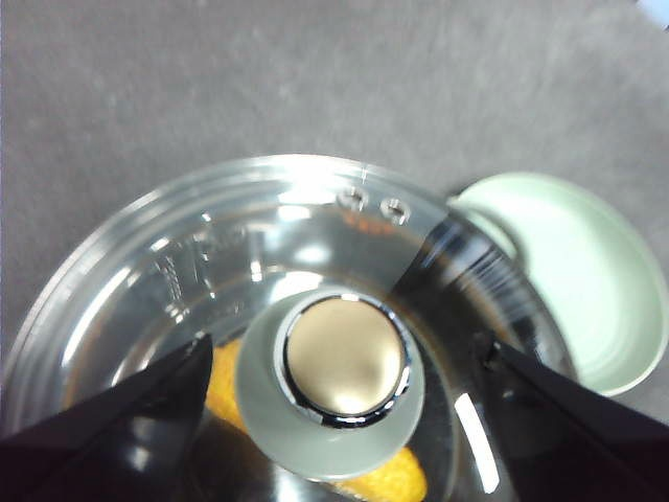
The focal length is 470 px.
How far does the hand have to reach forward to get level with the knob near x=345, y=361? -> 0.7 inches
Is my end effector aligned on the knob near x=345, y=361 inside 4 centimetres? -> yes
